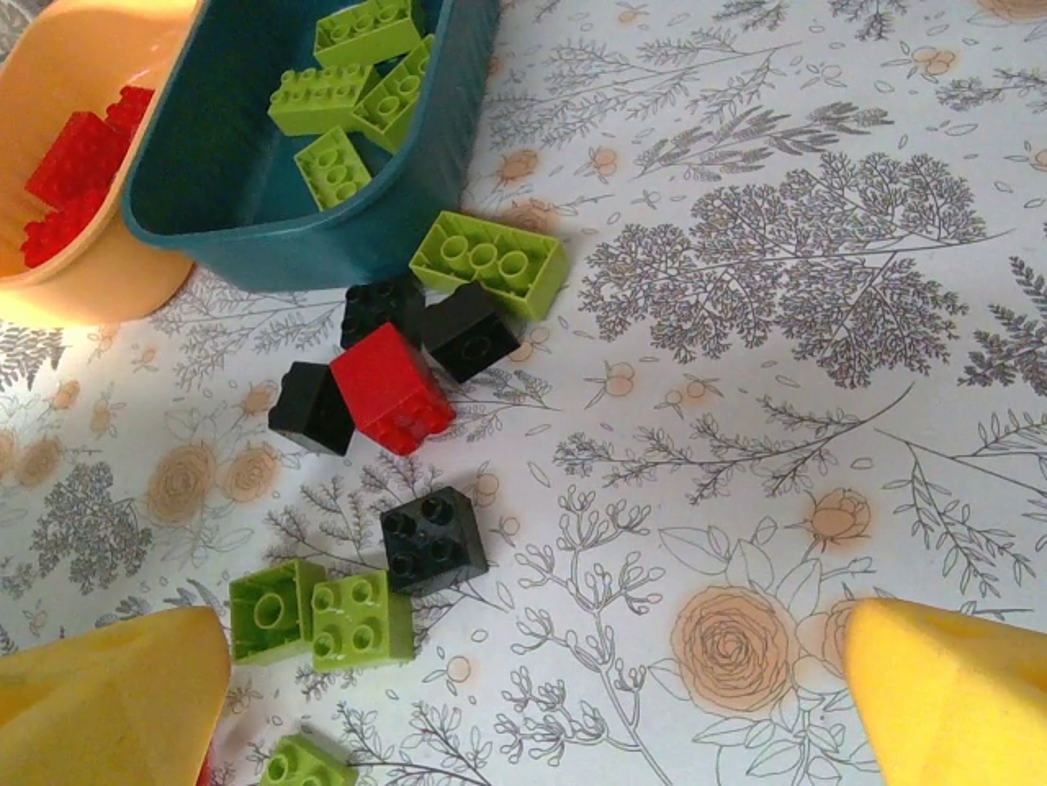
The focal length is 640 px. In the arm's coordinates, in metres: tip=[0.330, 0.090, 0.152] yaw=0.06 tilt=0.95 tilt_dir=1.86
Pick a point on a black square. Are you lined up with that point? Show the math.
Black square: at (467, 336)
Where the gripper would land, going straight down: (664, 679)
Offset right in the picture ≈ -0.061 m
Offset up in the picture ≈ 0.128 m
Picture right, in the arm's axes = (cos(yaw), sin(yaw)) = (cos(0.06), sin(0.06)) = (0.998, 0.060)
Picture up, in the arm's axes = (-sin(yaw), cos(yaw)) = (-0.060, 0.998)
Move = offset right × picture right + offset up × picture up = -0.061 × (0.998, 0.060) + 0.128 × (-0.060, 0.998) = (-0.069, 0.124) m
Target = tip + move = (0.330, 0.090) + (-0.069, 0.124) = (0.261, 0.214) m
Distance to move = √((-0.069)² + 0.124²) = 0.142 m
Lined up (within 0.02 m)? 0.142 ≥ 0.02, so no
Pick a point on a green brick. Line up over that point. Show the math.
Green brick: at (521, 266)
Where the gripper would land, going straight down: (664, 679)
Offset right in the picture ≈ -0.041 m
Offset up in the picture ≈ 0.165 m
Picture right, in the arm's axes = (cos(yaw), sin(yaw)) = (cos(0.06), sin(0.06)) = (0.998, 0.060)
Picture up, in the arm's axes = (-sin(yaw), cos(yaw)) = (-0.060, 0.998)
Move = offset right × picture right + offset up × picture up = -0.041 × (0.998, 0.060) + 0.165 × (-0.060, 0.998) = (-0.051, 0.162) m
Target = tip + move = (0.330, 0.090) + (-0.051, 0.162) = (0.279, 0.252) m
Distance to move = √((-0.051)² + 0.162²) = 0.170 m
Lined up before moving (within 0.02 m)? 0.170 ≥ 0.02, so no
